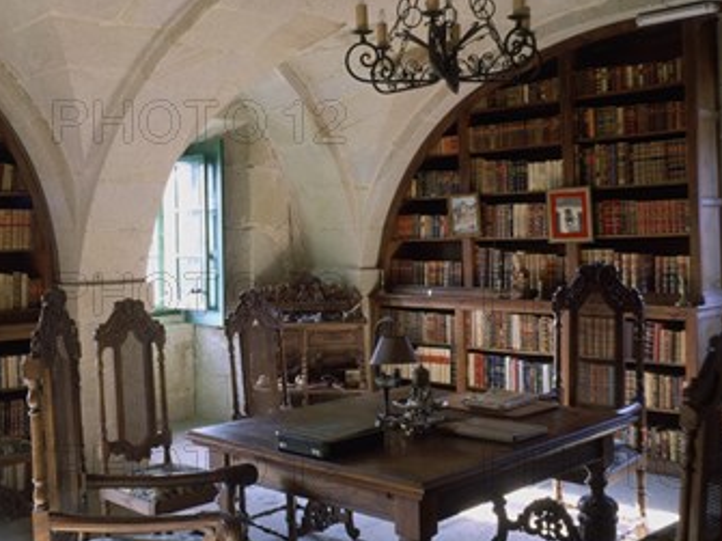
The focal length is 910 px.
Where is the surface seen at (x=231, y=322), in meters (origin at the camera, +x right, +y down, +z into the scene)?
(-0.61, 0.24, 4.25)

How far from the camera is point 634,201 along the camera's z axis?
578 cm

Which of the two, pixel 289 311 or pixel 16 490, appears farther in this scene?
pixel 289 311

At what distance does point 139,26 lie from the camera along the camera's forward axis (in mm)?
4213

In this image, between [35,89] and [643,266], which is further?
[643,266]

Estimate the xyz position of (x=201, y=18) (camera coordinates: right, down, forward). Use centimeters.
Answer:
(-76, -120, 422)

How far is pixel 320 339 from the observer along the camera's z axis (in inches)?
245

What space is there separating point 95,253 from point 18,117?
0.86 m

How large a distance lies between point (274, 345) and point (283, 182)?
2892mm

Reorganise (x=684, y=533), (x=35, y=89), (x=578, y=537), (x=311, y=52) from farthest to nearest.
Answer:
(x=311, y=52)
(x=35, y=89)
(x=578, y=537)
(x=684, y=533)

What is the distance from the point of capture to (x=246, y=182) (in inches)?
270

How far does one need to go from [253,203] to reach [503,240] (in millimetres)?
1866

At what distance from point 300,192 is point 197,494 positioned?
3.53 metres

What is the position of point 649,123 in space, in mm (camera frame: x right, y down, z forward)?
(1716, -886, 5621)

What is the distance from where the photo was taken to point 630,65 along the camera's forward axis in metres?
5.67

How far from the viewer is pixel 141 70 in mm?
4468

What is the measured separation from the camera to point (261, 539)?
4414 millimetres

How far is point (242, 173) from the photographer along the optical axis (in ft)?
22.6

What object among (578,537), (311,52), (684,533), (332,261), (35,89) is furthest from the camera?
(332,261)

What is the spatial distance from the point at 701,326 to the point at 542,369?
106cm

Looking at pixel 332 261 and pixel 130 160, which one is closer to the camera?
pixel 130 160

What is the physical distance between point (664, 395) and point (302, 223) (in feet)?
9.29

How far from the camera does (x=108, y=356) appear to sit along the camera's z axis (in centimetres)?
517
